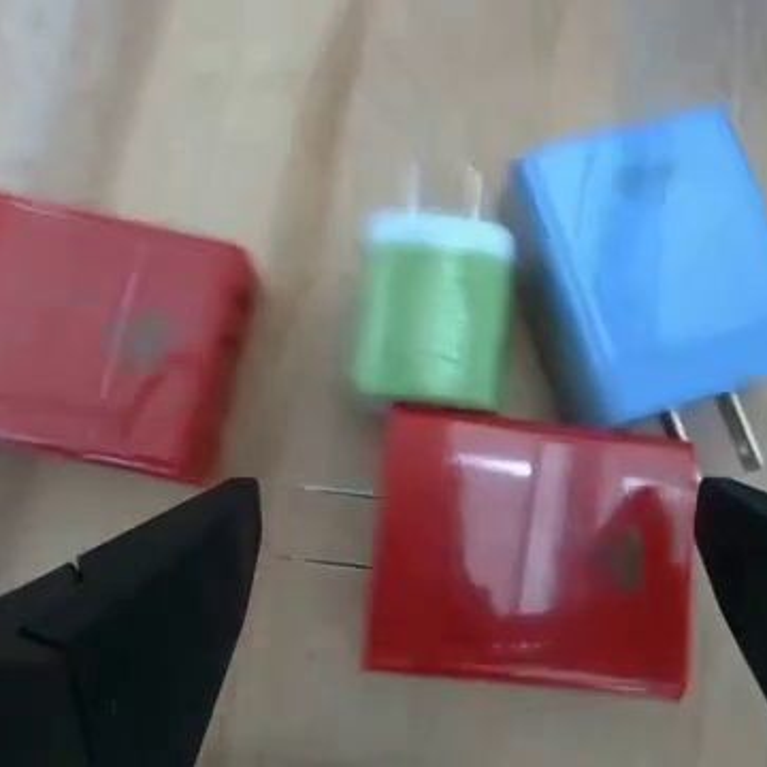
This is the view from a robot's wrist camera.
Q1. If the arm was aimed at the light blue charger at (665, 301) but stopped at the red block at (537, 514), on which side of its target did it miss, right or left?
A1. left

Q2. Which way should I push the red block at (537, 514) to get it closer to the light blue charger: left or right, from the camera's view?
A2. right

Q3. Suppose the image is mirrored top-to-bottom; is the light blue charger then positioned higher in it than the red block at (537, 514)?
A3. no

